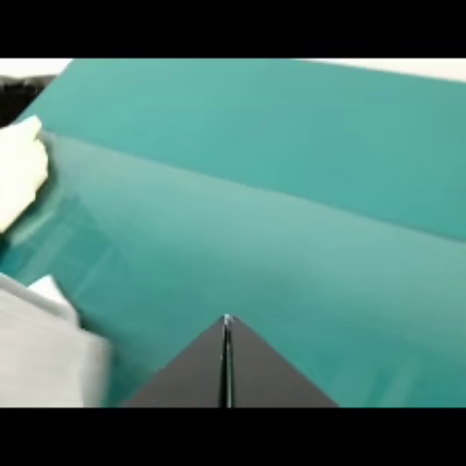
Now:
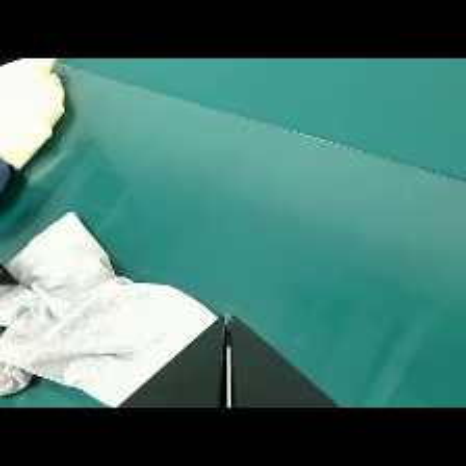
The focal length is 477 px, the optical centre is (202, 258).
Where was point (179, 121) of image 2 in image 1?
[159, 183]
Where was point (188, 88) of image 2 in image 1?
[167, 152]
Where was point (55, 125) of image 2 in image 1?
[38, 190]
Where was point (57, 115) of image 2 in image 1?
[40, 180]
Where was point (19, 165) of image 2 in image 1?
[2, 228]
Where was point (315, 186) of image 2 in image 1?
[290, 241]
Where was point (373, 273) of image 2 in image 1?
[350, 325]
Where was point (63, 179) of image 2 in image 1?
[46, 241]
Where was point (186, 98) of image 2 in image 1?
[165, 161]
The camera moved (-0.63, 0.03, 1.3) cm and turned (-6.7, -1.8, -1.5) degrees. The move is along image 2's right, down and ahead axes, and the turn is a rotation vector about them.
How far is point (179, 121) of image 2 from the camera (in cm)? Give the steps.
In image 1: (159, 183)
Lens distortion: small
Corrected for the turn = (159, 183) rotated by (6.7, 1.8, 1.5) degrees = (176, 124)
Shift in x = 176 - 179 = -3 px, too small to triangulate
Depth ≈ 76.1 cm
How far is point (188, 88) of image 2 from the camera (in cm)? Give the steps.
In image 1: (167, 152)
Lens distortion: small
Corrected for the turn = (167, 152) rotated by (6.7, 1.8, 1.5) degrees = (185, 91)
Shift in x = 185 - 188 = -3 px, too small to triangulate
Depth ≈ 78.1 cm
